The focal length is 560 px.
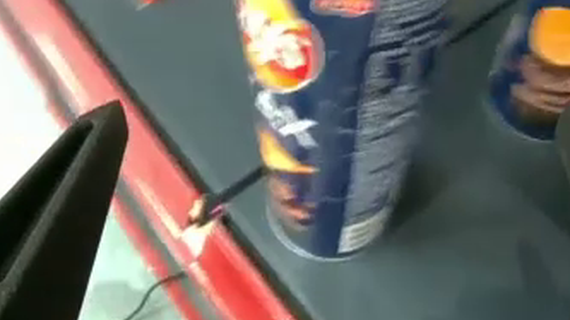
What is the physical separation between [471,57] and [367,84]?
0.774 ft

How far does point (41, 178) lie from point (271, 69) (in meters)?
0.091

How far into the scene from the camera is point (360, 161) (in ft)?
0.678

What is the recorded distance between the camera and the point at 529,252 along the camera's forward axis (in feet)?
0.996

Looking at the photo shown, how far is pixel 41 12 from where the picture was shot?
16.43 inches

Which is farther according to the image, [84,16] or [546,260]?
[84,16]

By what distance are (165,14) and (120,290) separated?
961 millimetres

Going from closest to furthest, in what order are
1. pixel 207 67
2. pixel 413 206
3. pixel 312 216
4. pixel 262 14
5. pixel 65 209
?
pixel 65 209
pixel 262 14
pixel 312 216
pixel 413 206
pixel 207 67

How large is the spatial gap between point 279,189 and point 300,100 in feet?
0.265

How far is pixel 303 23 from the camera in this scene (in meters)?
0.147

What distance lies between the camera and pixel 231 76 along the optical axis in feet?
1.236

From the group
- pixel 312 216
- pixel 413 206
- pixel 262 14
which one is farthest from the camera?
pixel 413 206

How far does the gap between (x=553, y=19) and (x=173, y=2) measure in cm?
25.9

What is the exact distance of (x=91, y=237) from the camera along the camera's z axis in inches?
4.13

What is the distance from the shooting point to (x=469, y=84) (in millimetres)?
363

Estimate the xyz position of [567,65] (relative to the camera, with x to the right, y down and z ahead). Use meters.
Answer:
(0.139, -0.046, 0.274)

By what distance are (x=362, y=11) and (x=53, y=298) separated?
0.308ft

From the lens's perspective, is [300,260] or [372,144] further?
[300,260]

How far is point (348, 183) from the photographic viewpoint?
221mm

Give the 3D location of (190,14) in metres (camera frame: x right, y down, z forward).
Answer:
(-0.067, -0.104, 0.404)

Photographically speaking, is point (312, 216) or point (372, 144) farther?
point (312, 216)

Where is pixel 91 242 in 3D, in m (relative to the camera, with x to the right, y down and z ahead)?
(-0.035, 0.015, 0.105)

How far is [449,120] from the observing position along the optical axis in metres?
0.347
